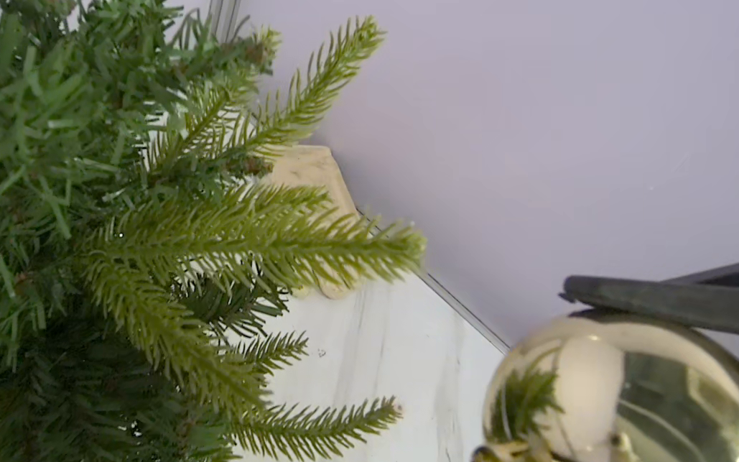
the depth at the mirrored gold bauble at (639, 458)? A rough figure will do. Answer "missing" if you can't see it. Roughly 4 in.
